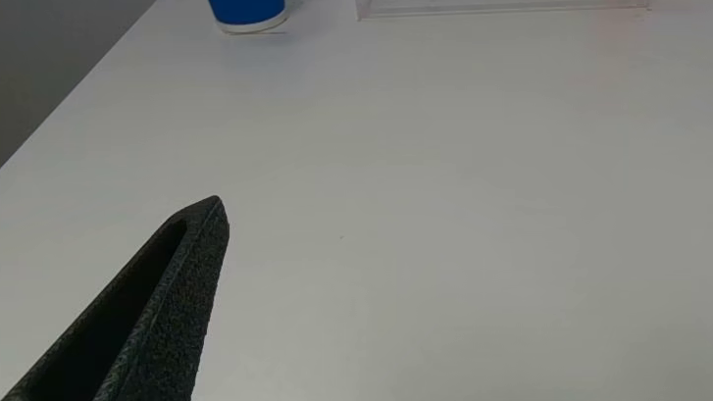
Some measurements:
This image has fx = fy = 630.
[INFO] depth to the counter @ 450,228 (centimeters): 31.4
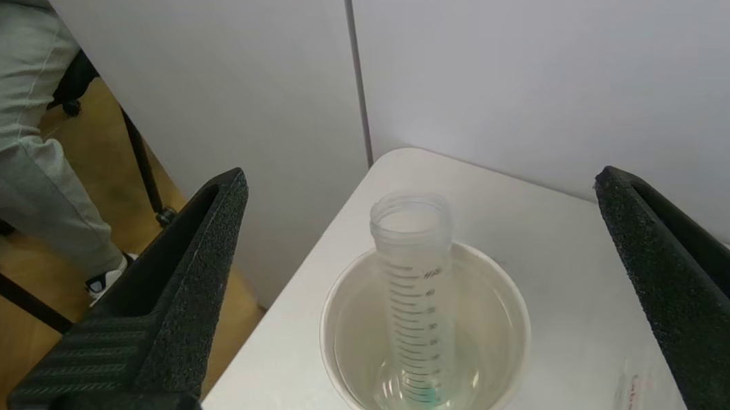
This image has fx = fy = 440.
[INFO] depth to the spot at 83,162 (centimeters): 164.6
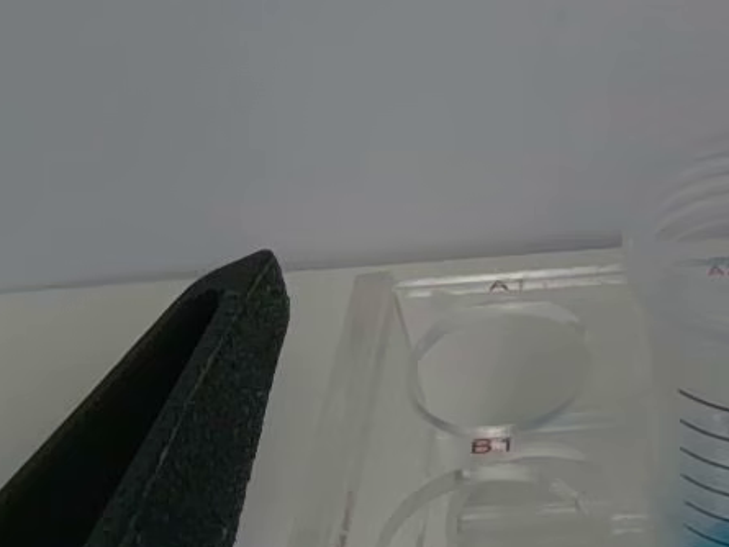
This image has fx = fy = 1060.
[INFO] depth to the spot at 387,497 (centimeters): 24.4
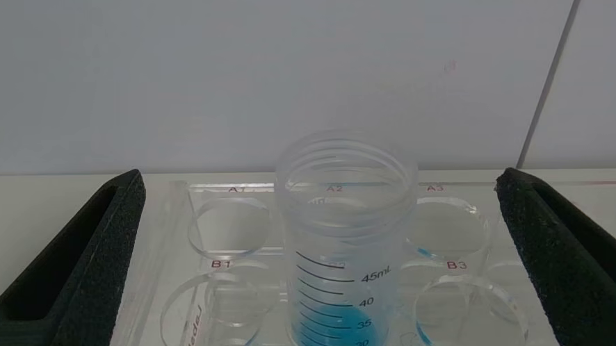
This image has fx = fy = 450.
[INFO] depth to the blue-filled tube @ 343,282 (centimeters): 9.6
